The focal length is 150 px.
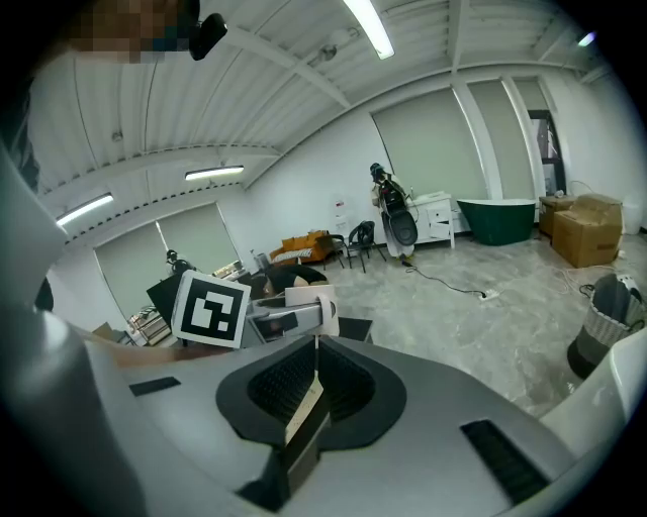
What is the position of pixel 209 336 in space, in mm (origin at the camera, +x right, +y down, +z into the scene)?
(-103, 71, 114)

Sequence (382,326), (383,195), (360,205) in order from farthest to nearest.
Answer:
(360,205), (383,195), (382,326)

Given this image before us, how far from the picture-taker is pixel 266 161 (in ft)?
10.843

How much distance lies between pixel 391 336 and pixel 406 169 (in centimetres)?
261.4

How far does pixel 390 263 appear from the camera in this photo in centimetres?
221.7

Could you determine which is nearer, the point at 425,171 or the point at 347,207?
the point at 425,171

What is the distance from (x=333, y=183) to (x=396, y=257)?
193.2 cm

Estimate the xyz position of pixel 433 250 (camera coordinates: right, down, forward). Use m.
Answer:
(1.700, -0.133, 2.027)

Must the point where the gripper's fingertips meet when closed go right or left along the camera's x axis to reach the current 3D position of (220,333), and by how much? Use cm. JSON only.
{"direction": "left", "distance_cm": 8.8}

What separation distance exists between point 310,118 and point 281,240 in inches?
121.03

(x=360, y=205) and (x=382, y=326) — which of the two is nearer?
(x=382, y=326)

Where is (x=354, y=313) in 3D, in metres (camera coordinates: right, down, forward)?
(0.342, 0.558, 1.519)

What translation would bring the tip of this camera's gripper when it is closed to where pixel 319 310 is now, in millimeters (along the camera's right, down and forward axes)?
(5, 18, 103)

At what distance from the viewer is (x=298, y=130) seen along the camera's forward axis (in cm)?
256.7

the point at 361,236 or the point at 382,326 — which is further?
the point at 361,236

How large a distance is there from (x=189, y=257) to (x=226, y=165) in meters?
2.483

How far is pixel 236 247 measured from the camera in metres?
4.081

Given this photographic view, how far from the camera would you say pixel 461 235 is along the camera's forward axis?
205.0cm

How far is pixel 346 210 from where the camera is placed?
2.871 m

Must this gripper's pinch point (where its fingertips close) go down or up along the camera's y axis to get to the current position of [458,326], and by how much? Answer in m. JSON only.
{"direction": "down", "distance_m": 0.447}

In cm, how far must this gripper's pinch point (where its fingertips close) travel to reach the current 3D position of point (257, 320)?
8.2

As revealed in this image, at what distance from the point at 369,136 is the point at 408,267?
92.33 inches

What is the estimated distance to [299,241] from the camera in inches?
148.00

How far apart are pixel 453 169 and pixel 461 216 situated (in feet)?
2.576

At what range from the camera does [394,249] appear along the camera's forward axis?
2088mm

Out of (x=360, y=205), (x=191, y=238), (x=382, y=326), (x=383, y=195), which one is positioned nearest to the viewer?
(x=382, y=326)

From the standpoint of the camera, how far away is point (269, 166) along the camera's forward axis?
11.015 ft
